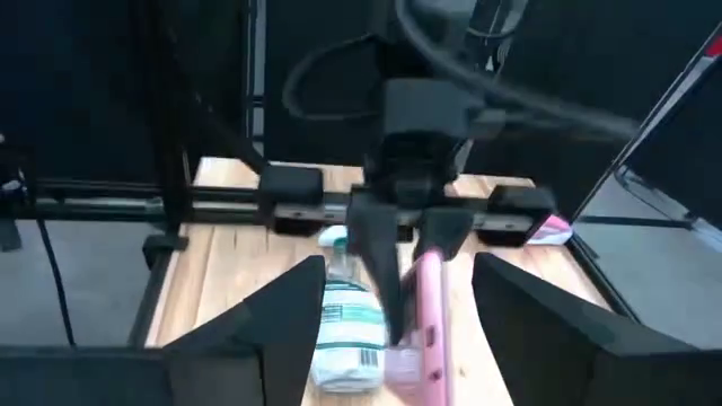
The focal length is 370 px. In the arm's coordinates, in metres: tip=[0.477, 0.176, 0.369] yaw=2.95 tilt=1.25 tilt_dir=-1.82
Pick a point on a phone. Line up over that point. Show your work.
Phone: pixel (426, 321)
Where the gripper would land: below the picture
Gap right in the picture ≈ 0.021 m
Gap up in the picture ≈ 0.010 m
Picture right, in the arm's axes = (cos(yaw), sin(yaw)) = (cos(2.95), sin(2.95)) = (-0.982, 0.190)
Picture up, in the arm's axes = (-sin(yaw), cos(yaw)) = (-0.190, -0.982)
Move = gap right * picture right + gap up * picture up = 0.021 * (-0.982, 0.190) + 0.010 * (-0.190, -0.982) = (-0.023, -0.006) m
Target = tip + move = (0.477, 0.176) + (-0.023, -0.006) = (0.454, 0.170) m
Distance to move = sqrt((-0.023)^2 + (-0.006)^2) = 0.024 m
Lined up before the move (within 0.02 m)? 0.024 >= 0.02, so no
